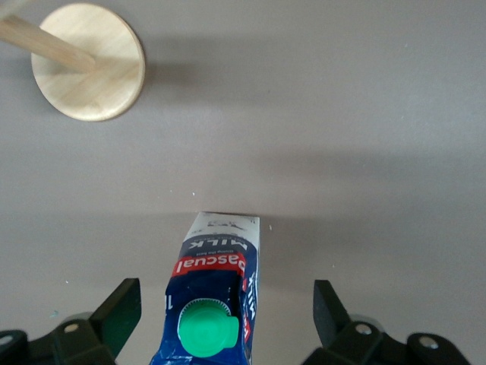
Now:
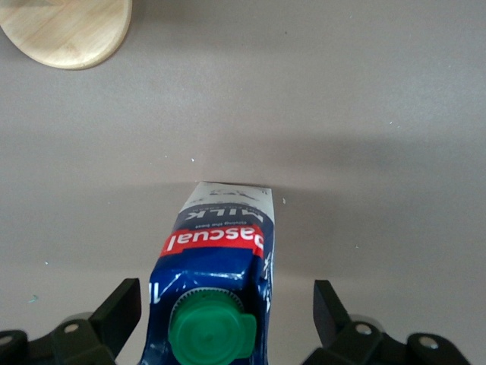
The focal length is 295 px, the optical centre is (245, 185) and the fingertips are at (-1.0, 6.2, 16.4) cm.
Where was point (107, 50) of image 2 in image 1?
[124, 106]
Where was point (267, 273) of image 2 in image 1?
[252, 288]
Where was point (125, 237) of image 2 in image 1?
[136, 259]
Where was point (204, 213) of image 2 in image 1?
[203, 243]
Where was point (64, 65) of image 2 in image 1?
[89, 118]
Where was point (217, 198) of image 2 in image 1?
[213, 230]
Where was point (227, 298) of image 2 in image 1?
[218, 306]
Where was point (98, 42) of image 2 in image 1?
[117, 100]
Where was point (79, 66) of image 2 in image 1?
[101, 119]
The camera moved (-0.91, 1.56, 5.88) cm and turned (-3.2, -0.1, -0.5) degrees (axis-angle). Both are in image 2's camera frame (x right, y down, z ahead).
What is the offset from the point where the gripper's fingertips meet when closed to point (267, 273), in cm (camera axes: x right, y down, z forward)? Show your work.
Same point in image 1: (252, 288)
Lens distortion: small, but there's too little parallax to triangulate reliably
Estimated depth: about 14.9 cm
Right of the camera = (x - centre x) * depth / focal length = (267 - 245) * 14.9 / 295 = 1.1 cm
Down from the camera = (y - centre y) * depth / focal length = (273 - 185) * 14.9 / 295 = 4.4 cm
Offset = (right, down, depth) - fingertips = (1.1, 4.4, 14.9) - (-1.0, 6.2, 16.4) = (2.1, -1.8, -1.5) cm
If I closed now, would that point be between the fingertips? no
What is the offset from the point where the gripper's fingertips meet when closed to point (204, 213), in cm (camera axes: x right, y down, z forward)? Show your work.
Same point in image 1: (203, 243)
Lens distortion: small
With the camera's turn undone = (203, 243) rotated by (3.2, 0.1, 0.5) degrees = (203, 226)
Parallax in y = 226 - 213 = 13 px
Pixels from centre = 226 - 185 = 41 px
Depth = (focal length * move down - pixels from centre * move ahead) / parallax = (295 * 1.56 - 41 * 5.88) / 13 = (460.2 - 241.08) / 13 = 219.12 / 13 = 16.9 cm
Right of the camera = (x - centre x) * depth / focal length = (204 - 245) * 16.9 / 295 = -2.3 cm
Down from the camera = (y - centre y) * depth / focal length = (213 - 185) * 16.9 / 295 = 1.6 cm
Offset = (right, down, depth) - fingertips = (-2.3, 1.6, 16.9) - (-1.0, 6.2, 16.4) = (-1.3, -4.6, 0.5) cm
If I closed now, would that point be between the fingertips? no
